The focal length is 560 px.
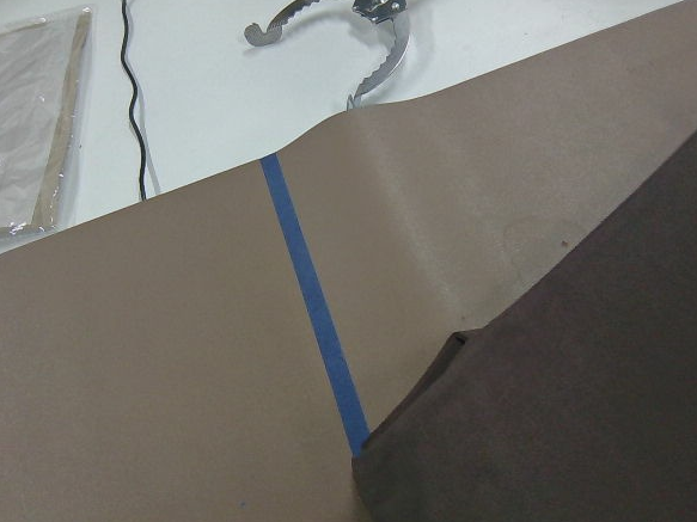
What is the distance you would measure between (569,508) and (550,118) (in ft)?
0.640

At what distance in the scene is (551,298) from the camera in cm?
24.2

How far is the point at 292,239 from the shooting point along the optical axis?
0.291m

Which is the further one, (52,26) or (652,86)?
(52,26)

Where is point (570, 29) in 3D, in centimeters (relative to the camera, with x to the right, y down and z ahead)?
(18.6, -19.4, 46.8)

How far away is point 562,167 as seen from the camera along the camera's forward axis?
0.934ft

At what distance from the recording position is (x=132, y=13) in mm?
575

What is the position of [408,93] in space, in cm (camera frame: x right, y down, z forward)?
(5.0, -13.9, 46.4)

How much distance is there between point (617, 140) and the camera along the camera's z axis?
287mm

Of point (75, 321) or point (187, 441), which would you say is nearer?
point (187, 441)

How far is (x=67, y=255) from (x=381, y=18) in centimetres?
32.8

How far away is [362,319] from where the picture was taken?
0.265m

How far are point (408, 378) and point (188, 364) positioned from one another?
0.107 m

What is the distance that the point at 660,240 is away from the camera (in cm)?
24.0

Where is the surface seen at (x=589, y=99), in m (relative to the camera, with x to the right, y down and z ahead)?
(0.130, -0.087, 0.301)

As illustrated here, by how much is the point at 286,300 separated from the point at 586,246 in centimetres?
14.2

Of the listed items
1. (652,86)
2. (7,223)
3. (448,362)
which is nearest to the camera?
(448,362)

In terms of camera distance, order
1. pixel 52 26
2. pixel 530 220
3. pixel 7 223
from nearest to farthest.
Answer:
pixel 530 220 < pixel 7 223 < pixel 52 26

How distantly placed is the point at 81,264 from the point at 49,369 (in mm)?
60

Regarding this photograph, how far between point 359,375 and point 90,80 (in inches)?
17.54

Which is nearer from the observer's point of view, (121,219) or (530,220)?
(530,220)

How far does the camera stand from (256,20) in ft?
1.765

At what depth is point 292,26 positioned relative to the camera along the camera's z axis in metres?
0.524
